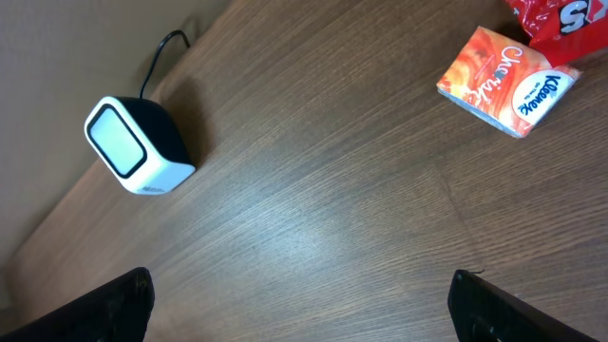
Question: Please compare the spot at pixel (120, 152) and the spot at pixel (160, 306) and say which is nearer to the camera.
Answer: the spot at pixel (120, 152)

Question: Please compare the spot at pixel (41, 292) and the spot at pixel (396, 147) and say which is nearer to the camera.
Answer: the spot at pixel (396, 147)

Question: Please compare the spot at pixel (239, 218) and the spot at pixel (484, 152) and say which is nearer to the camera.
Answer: the spot at pixel (484, 152)

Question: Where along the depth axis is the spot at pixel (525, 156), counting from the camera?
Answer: approximately 9.3 inches

